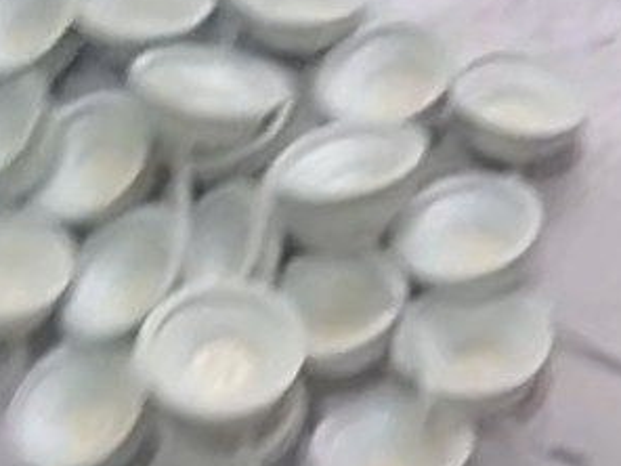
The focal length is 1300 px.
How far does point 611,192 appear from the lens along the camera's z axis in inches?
25.87

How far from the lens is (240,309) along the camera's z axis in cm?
58.6

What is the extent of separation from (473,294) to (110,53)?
0.738 feet

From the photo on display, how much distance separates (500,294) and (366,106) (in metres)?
0.122

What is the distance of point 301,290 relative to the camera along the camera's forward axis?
0.626 meters

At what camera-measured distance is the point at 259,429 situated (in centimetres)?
58.3

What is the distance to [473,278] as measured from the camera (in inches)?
24.28

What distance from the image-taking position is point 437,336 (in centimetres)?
59.9

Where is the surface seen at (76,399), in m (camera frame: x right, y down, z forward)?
(-0.109, 0.079, 0.614)

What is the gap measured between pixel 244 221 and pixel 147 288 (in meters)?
0.057

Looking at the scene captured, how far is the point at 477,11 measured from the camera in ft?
2.312

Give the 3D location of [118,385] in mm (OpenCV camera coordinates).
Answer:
(-90, 72, 614)

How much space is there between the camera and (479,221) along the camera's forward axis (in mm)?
633

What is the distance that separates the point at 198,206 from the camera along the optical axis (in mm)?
641

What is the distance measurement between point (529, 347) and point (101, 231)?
21.5cm

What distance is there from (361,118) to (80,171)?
14.5 centimetres

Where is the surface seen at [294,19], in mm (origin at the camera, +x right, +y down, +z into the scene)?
(-8, -110, 695)
